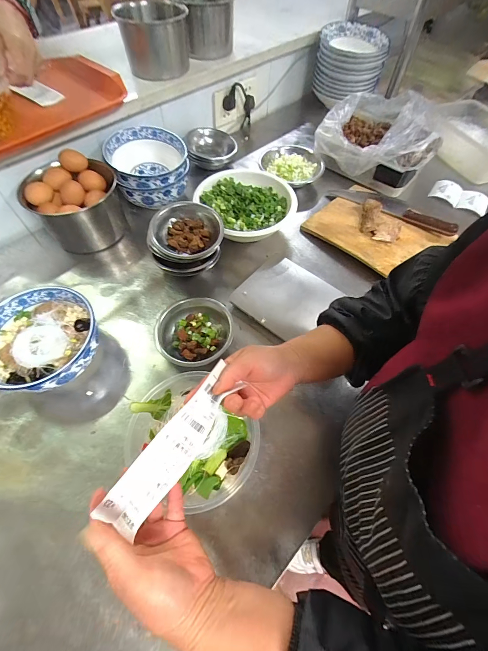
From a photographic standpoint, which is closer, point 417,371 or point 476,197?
point 417,371

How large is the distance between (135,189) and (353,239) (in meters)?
0.478

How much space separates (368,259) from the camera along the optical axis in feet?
1.998

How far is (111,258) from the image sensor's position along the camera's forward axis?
68.6 cm

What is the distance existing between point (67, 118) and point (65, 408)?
59.3cm

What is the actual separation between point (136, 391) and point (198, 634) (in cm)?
32.1

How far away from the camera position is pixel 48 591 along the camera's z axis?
372 millimetres

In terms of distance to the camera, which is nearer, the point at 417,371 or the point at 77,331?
the point at 417,371

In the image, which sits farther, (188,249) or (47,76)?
(47,76)

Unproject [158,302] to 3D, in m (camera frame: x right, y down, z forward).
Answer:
(-0.164, -0.045, 0.577)

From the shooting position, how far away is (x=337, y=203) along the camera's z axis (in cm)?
70.3

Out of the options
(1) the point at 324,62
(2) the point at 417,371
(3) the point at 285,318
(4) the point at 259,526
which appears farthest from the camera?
(1) the point at 324,62

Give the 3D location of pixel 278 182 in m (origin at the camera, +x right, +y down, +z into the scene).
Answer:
(0.081, -0.331, 0.679)

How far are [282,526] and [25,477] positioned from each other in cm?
36.7

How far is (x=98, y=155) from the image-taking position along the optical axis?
63.6cm

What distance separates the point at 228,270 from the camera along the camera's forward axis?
2.040ft

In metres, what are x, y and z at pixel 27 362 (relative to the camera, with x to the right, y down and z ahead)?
(-0.318, 0.055, 0.446)

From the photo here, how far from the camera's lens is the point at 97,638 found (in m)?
0.350

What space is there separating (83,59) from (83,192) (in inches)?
14.14

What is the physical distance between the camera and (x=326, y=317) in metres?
0.385

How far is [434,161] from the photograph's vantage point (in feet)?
2.556

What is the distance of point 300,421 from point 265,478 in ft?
0.328

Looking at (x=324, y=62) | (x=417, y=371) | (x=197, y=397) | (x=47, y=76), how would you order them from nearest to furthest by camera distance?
1. (x=417, y=371)
2. (x=197, y=397)
3. (x=47, y=76)
4. (x=324, y=62)
